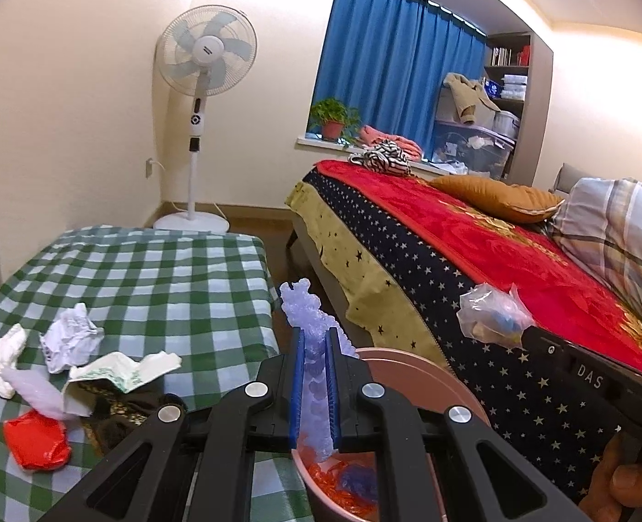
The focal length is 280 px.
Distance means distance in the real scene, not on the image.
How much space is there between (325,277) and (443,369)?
1.727 ft

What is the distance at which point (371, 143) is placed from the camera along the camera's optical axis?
1736 mm

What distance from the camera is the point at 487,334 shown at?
0.172m

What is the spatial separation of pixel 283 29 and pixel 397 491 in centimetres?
169.8

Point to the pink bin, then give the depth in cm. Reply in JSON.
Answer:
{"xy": [412, 373], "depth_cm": 36.3}

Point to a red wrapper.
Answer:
[36, 440]

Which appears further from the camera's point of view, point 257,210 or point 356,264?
point 257,210

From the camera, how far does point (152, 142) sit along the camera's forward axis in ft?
3.497

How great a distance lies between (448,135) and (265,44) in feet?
5.652

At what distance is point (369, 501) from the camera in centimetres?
33.1

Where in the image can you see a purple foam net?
(310, 332)

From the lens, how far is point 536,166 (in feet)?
6.551

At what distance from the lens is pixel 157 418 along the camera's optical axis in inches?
2.32

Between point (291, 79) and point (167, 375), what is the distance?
1.520 meters

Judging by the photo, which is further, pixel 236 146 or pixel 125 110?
pixel 236 146

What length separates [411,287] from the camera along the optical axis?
448mm

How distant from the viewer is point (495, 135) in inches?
71.41

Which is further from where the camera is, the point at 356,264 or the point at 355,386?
the point at 356,264

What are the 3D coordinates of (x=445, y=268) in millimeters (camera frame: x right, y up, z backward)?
(186, -10, -391)

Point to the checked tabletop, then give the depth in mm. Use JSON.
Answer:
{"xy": [155, 278], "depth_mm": 395}

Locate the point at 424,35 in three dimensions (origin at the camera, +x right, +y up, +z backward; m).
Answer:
(0.947, 2.036, -1.809)
